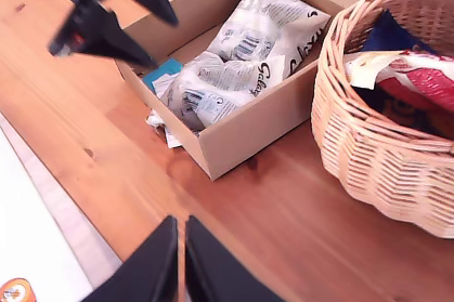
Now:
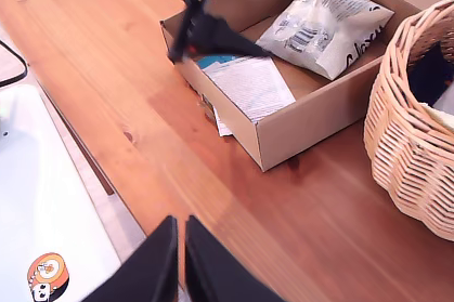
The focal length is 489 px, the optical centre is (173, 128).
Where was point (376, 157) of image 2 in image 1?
[324, 148]
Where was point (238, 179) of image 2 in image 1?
[199, 183]
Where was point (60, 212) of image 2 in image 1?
[23, 236]
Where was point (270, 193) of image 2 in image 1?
[230, 194]
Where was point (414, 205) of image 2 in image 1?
[363, 190]
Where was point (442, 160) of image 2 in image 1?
[382, 145]
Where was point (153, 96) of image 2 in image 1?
[111, 111]
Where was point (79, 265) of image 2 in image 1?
[47, 290]
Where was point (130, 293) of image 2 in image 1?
on the gripper
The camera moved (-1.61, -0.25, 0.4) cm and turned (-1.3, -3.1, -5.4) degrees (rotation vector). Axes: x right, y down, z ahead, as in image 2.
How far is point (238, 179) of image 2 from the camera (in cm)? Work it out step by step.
Same point in image 1: (199, 183)
Lens distortion: small
With the camera's turn undone = (199, 183) rotated by (1.3, 3.1, 5.4) degrees = (221, 175)
Shift in x = 221 - 238 = -17 px
Pixels from centre = 221 - 173 = 48 px
Depth = (focal length * move right - pixels from centre * move ahead) / shift = (489 * (-1.61) - 48 * 0.4) / (-17) = (-787.29 - 19.2) / (-17) = -806.49 / (-17) = 47.4 cm
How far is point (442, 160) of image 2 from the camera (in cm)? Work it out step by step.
Same point in image 1: (382, 145)
Lens distortion: small
With the camera's turn undone = (382, 145) rotated by (1.3, 3.1, 5.4) degrees = (412, 156)
Shift in x = 412 - 442 = -30 px
Pixels from centre = 412 - 173 = 239 px
Depth = (focal length * move right - pixels from centre * move ahead) / shift = (489 * (-1.61) - 239 * 0.4) / (-30) = (-787.29 - 95.6) / (-30) = -882.89 / (-30) = 29.4 cm
